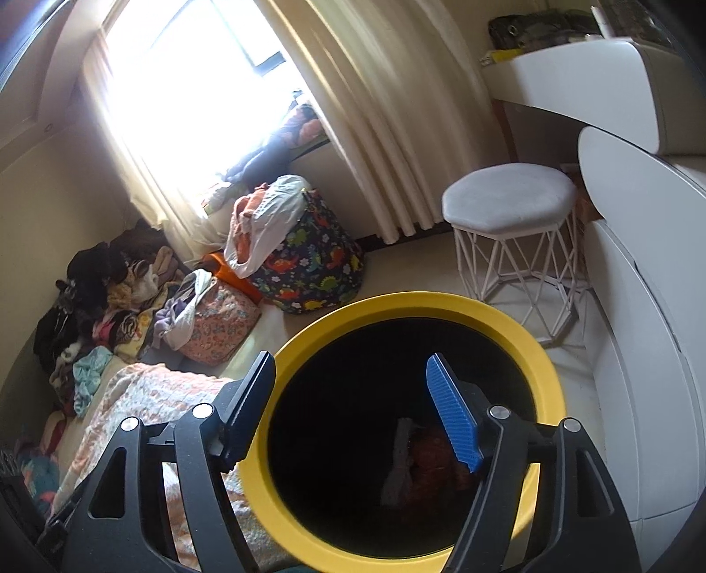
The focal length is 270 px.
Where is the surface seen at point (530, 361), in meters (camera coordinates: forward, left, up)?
(0.183, -0.147, -0.060)

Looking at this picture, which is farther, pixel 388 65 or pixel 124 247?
pixel 124 247

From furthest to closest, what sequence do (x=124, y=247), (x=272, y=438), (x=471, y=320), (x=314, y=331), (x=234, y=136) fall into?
1. (x=234, y=136)
2. (x=124, y=247)
3. (x=314, y=331)
4. (x=471, y=320)
5. (x=272, y=438)

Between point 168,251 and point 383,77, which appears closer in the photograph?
point 383,77

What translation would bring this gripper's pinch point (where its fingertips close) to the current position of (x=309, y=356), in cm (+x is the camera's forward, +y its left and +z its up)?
(14.7, 4.5, -3.4)

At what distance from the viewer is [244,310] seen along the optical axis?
4.916 feet

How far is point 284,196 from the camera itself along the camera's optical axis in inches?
40.84

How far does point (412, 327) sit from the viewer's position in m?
0.284

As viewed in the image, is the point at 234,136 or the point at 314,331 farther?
the point at 234,136

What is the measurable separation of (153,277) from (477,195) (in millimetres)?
1848

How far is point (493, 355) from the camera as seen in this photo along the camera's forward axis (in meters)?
0.230

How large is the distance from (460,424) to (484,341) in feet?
0.605

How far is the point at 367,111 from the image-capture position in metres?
0.886

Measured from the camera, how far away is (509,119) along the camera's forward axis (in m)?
0.799

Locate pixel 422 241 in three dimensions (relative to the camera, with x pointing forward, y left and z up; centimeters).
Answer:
(134.4, -36.1, 24.4)

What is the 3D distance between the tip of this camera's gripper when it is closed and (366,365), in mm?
182

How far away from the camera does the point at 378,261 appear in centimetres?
140.5

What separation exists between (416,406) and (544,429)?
31.5 centimetres

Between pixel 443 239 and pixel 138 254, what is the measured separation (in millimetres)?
1925

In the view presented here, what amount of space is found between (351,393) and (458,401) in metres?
0.246

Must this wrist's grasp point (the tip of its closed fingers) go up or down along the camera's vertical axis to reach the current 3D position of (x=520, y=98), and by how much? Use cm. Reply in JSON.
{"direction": "up", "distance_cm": 57.9}

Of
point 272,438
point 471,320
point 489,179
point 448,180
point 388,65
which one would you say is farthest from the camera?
point 448,180

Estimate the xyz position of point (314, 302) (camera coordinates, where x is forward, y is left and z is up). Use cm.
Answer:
(125.1, 17.2, -5.9)

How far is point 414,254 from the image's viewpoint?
4.249 feet

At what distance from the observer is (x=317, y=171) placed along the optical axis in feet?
4.091

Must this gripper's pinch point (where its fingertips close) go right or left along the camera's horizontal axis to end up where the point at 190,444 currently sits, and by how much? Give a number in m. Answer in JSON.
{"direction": "left", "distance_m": 0.047}

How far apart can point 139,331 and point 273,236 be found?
1204 millimetres
